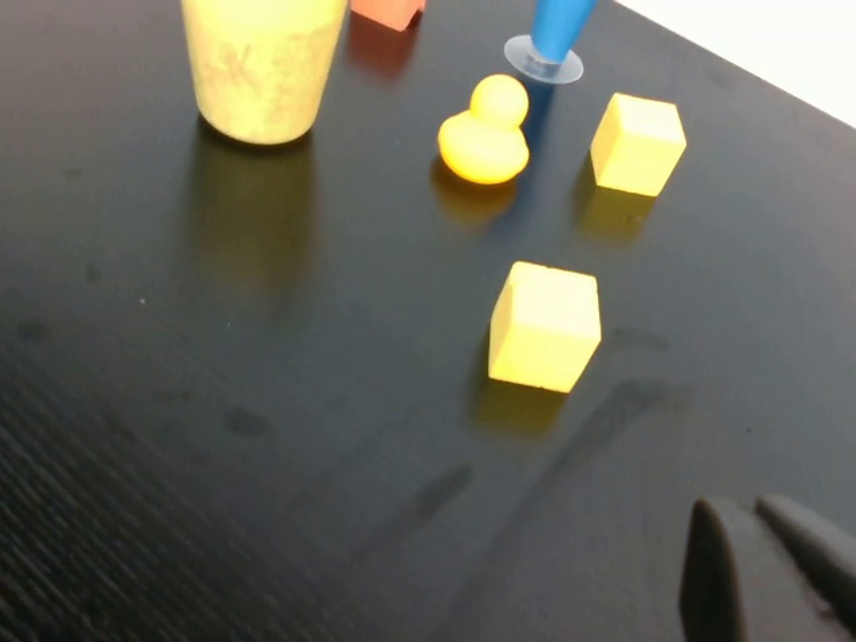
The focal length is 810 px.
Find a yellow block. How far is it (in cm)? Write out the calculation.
Position in the image: (545, 321)
Edges: (534, 385), (557, 268)
Size in pixels = √((557 − 534)² + (385 − 268)²) = 119 px
Actual size ≈ 4.8 cm
Distance from the camera = focal length × actual size / size in pixels = 810 × 4.8 / 119 = 32.7 cm
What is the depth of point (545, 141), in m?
0.464
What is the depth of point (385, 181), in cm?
39.9
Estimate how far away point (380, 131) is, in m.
0.429
